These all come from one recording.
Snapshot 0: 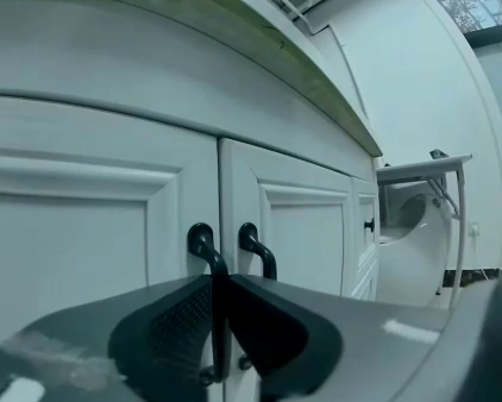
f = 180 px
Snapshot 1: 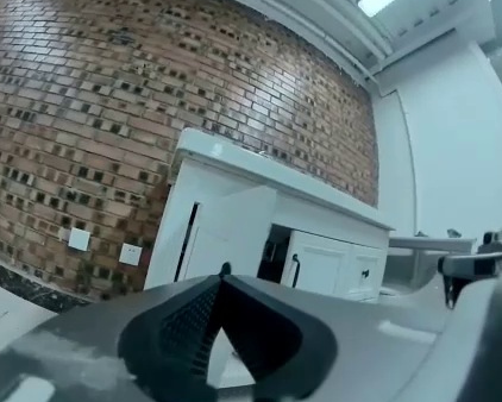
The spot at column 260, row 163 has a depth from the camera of 43.4 centimeters.
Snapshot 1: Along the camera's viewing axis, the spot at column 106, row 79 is 61.3 centimeters out.
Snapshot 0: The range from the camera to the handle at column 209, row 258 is 11.5 centimeters.
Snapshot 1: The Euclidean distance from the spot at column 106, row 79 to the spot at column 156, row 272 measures 99.2 centimeters.
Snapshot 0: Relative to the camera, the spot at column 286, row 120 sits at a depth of 18.6 centimeters.
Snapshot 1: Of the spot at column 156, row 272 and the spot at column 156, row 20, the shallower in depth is the spot at column 156, row 272.
